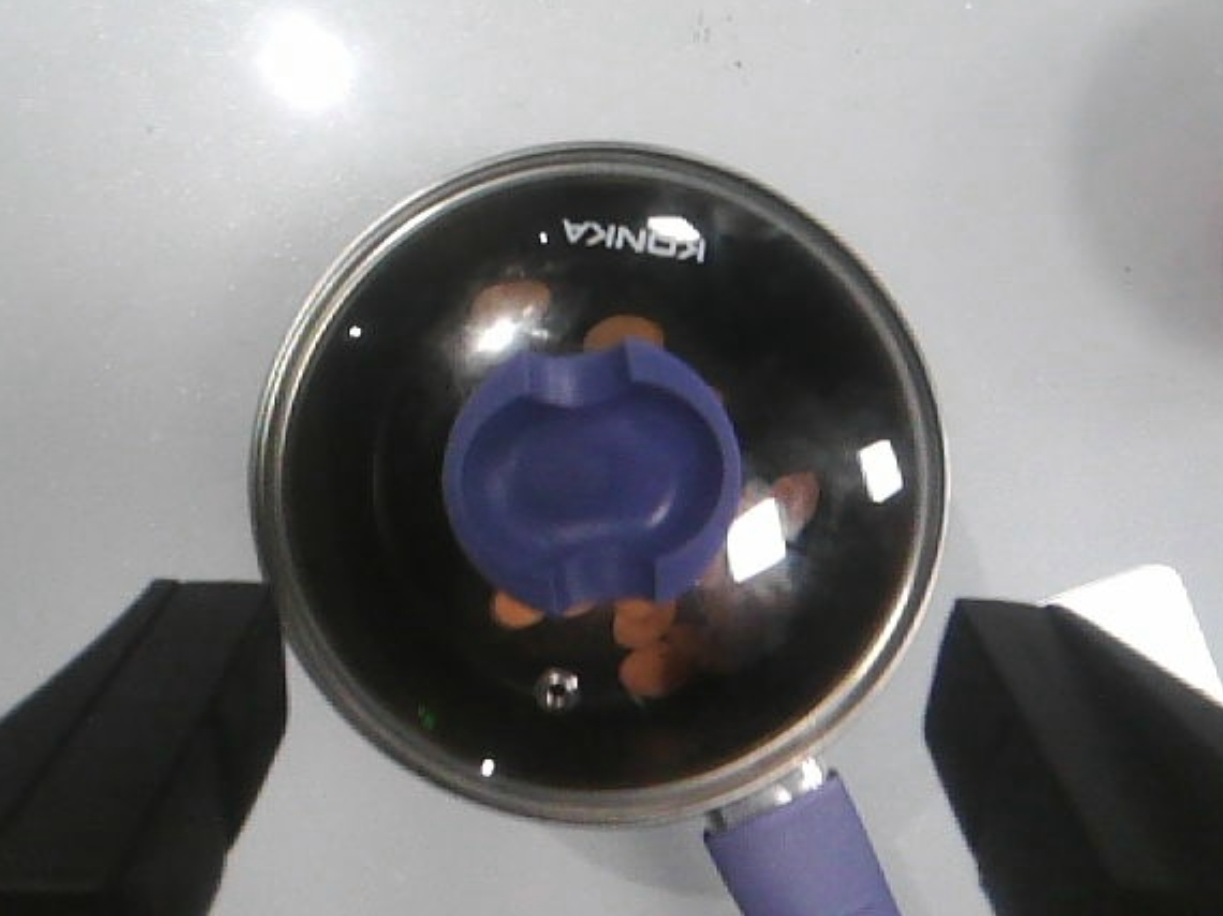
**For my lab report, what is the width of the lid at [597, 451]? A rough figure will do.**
173 mm

